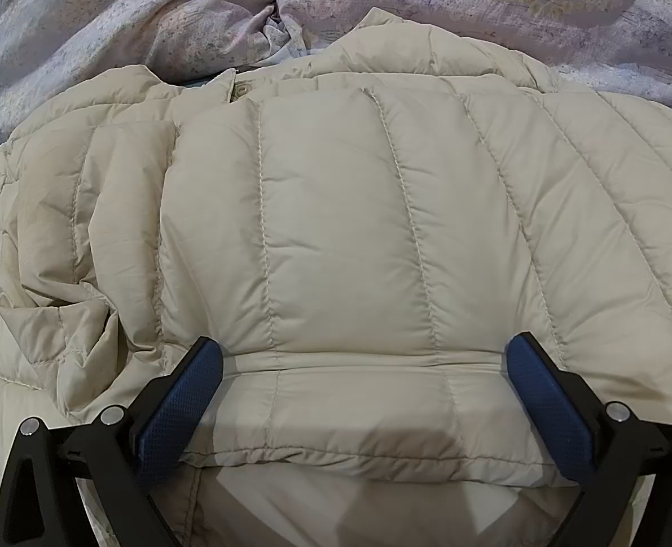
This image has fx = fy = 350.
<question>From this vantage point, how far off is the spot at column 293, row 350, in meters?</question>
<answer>0.102 m.</answer>
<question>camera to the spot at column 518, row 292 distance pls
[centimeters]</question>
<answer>10.4 cm.</answer>
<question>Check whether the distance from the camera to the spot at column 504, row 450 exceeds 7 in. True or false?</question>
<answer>False.</answer>
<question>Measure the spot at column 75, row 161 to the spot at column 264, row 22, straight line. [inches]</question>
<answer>7.3 in.</answer>
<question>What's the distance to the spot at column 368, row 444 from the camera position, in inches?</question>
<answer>3.2 in.</answer>
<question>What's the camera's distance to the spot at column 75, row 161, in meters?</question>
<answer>0.144 m.</answer>
